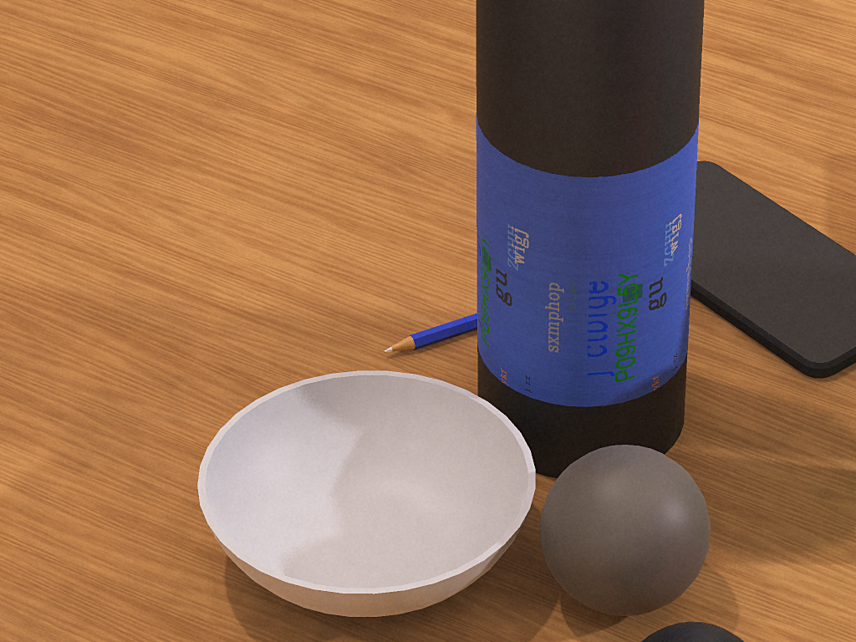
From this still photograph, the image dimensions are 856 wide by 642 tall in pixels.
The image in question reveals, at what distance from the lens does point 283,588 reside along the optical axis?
3.972 ft

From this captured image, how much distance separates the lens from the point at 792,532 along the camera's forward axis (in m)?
1.283

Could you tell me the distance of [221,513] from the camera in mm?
1258

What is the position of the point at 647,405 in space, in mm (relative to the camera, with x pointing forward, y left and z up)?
(1295, -90, -34)

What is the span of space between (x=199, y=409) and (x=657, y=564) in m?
0.241

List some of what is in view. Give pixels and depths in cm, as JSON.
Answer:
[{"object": "ball", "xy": [624, 530], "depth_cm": 120.3}]

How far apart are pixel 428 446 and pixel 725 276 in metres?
0.182

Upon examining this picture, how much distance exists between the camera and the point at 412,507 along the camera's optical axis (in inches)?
50.88

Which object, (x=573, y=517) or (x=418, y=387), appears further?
(x=418, y=387)

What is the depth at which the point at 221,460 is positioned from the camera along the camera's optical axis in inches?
50.04

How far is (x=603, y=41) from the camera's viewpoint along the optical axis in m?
1.176

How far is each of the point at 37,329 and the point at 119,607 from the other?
0.185 meters

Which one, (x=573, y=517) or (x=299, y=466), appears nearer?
(x=573, y=517)

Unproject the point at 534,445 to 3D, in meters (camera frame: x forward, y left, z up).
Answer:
(1.305, -0.044, -0.051)

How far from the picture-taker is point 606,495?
3.963ft

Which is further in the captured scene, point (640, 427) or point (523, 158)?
point (640, 427)

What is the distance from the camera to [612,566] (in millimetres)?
1206

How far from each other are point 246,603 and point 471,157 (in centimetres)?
31.7
